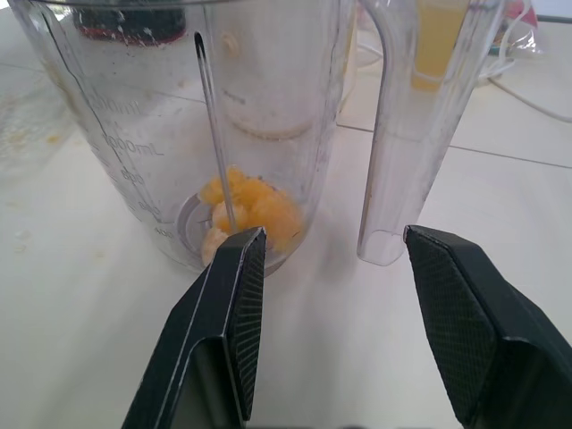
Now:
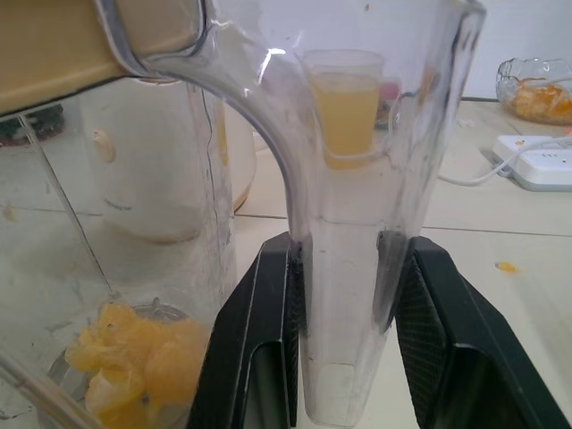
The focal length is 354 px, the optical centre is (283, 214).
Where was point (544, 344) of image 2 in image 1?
out of view
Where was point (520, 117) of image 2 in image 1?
out of view
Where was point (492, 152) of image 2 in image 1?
out of view
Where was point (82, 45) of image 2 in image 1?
out of view
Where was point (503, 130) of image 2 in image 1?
out of view
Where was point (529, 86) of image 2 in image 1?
out of view
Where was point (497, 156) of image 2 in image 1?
out of view
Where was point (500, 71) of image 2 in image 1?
out of view
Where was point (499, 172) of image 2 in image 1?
out of view
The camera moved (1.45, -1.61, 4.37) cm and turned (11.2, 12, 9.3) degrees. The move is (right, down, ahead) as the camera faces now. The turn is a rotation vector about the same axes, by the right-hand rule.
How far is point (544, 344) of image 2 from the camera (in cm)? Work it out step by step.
Same point in image 1: out of view, so can't triangulate
Depth ≈ 21.1 cm
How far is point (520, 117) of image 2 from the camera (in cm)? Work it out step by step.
Same point in image 1: out of view, so can't triangulate
Depth ≈ 53.3 cm
